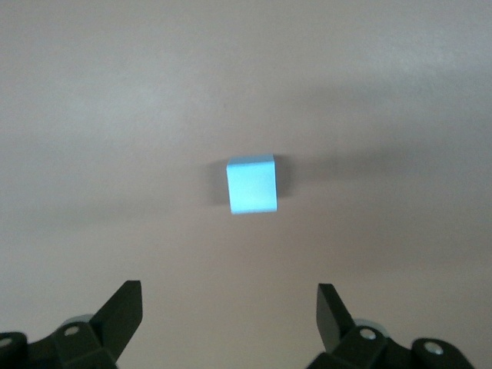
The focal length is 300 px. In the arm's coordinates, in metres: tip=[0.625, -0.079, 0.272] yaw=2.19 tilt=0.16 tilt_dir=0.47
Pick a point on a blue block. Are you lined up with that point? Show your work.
Blue block: pixel (251, 184)
Spot straight below the gripper: (244, 196)
Offset right in the picture ~ 0.010 m
Offset up in the picture ~ 0.015 m
Picture right, in the arm's axes = (cos(yaw), sin(yaw)) = (cos(2.19), sin(2.19)) = (-0.580, 0.814)
Picture up, in the arm's axes = (-sin(yaw), cos(yaw)) = (-0.814, -0.580)
Move = offset right * picture right + offset up * picture up = 0.010 * (-0.580, 0.814) + 0.015 * (-0.814, -0.580) = (-0.018, -0.001) m
New position = tip + move = (0.625, -0.079) + (-0.018, -0.001) = (0.607, -0.080) m
Length of the move = sqrt((-0.018)**2 + (-0.001)**2) = 0.018 m
Lined up (within 0.02 m)? 0.018 < 0.02, so yes
